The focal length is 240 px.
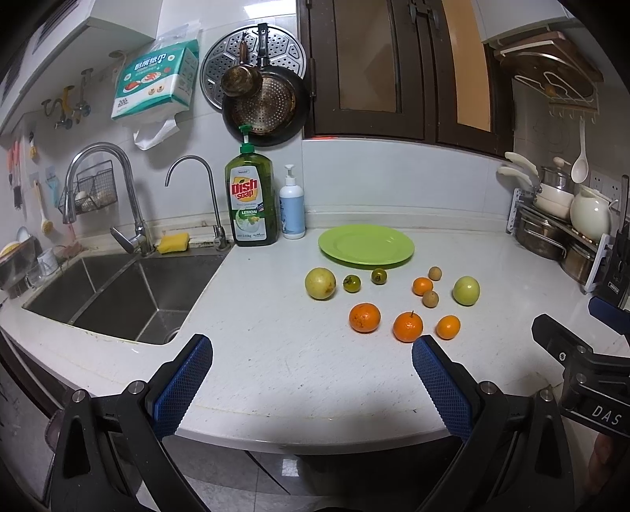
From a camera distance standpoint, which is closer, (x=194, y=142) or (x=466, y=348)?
(x=466, y=348)

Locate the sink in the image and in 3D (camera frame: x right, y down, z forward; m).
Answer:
(118, 292), at (-0.537, 0.067, 0.512)

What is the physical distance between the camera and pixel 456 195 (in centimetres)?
62.7

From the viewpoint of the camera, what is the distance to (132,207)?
54.9 centimetres

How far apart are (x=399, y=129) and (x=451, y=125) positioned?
0.19m

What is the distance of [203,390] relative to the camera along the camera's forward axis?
0.24 metres

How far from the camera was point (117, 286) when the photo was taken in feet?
1.66

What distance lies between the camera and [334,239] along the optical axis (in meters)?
0.57

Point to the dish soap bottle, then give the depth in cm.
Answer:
(252, 205), 53.0 cm

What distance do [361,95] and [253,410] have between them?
0.78 meters

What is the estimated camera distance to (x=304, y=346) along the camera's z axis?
0.30 m

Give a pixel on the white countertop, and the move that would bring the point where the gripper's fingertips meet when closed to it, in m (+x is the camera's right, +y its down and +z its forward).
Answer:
(276, 355), offset (-0.045, 0.075, 0.159)

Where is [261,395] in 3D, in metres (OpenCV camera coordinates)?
(-0.056, 0.140, 0.236)

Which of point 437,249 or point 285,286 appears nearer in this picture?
point 285,286

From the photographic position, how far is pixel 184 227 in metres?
0.68

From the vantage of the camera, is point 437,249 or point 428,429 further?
point 437,249

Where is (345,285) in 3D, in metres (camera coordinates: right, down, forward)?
(0.056, 0.029, 0.399)

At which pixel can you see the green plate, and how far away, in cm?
(366, 246), 54.9 cm

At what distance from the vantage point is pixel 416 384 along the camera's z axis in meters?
0.24

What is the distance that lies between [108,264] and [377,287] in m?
0.88

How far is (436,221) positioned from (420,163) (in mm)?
182
